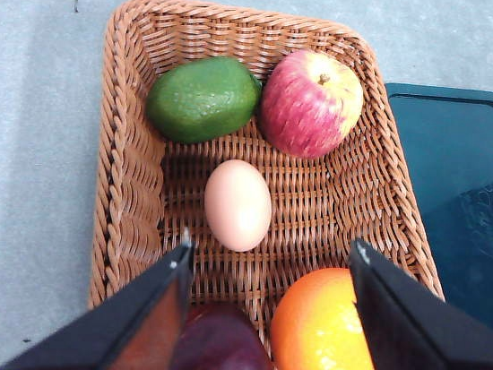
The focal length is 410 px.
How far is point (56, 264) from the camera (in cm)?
25.3
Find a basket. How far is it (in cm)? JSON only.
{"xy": [337, 197], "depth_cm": 31.5}
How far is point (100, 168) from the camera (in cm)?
22.3
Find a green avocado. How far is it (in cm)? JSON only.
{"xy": [205, 98], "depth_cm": 26.1}
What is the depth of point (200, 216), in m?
0.281
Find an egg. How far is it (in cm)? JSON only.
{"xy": [237, 194], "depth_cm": 25.4}
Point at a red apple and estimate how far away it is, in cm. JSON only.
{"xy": [313, 98], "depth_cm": 26.5}
